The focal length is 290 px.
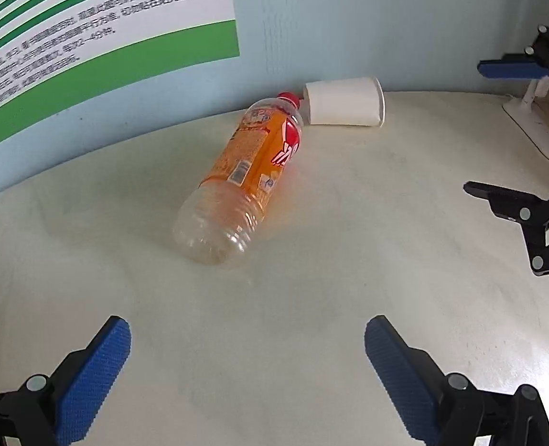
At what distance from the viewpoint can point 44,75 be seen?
0.823ft

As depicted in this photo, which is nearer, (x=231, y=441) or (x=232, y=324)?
(x=231, y=441)

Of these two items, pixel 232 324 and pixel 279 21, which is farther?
pixel 279 21

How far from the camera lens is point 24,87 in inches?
9.72

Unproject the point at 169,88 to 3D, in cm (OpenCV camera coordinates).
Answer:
(-13.4, -18.1, 34.3)

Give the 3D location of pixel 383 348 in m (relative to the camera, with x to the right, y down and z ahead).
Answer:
(0.039, 0.043, 0.092)

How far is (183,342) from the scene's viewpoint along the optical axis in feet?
0.688

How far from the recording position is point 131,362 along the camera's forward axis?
0.198 meters

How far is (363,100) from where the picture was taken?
1.071 feet

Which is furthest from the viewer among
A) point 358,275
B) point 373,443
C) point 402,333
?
point 358,275

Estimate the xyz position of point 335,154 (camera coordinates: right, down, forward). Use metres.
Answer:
(0.069, -0.077, 0.320)

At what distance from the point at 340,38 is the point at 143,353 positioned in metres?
0.433

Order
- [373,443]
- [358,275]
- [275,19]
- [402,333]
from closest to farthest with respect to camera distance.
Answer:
[373,443] → [402,333] → [358,275] → [275,19]

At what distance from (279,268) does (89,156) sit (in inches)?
12.29

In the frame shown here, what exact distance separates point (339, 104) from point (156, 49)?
23.1 cm

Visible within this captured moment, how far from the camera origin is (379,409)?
17.7 centimetres

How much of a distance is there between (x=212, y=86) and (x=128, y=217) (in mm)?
207

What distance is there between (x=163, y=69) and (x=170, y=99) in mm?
47

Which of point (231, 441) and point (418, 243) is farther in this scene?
point (418, 243)

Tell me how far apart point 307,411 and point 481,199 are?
0.292 meters

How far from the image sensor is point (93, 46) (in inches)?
10.05

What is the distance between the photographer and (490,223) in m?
0.263

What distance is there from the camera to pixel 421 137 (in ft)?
1.116
